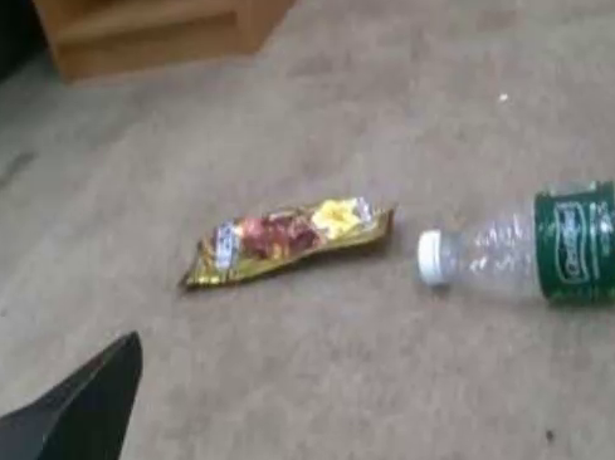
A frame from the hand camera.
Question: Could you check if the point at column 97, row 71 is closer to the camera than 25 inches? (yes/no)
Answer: No

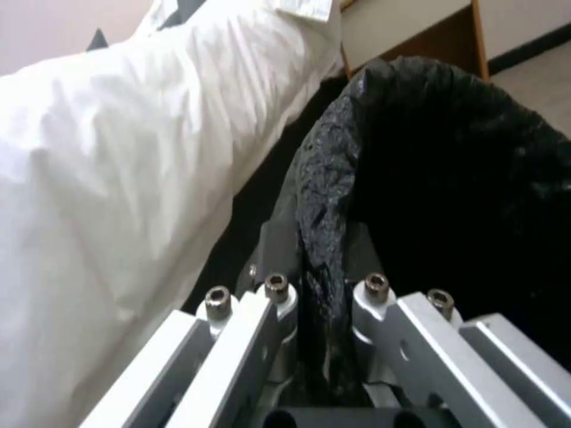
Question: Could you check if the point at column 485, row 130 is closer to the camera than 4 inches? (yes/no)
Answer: No

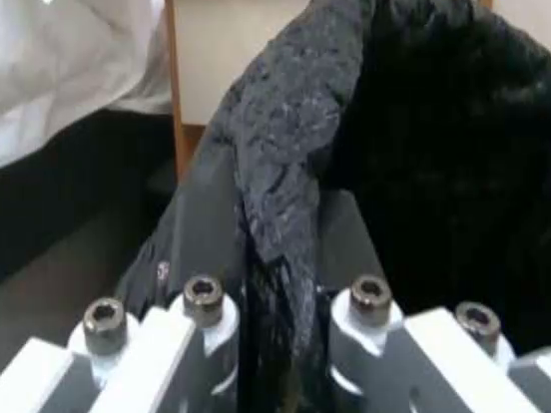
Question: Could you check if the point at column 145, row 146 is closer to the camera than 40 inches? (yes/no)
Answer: Yes

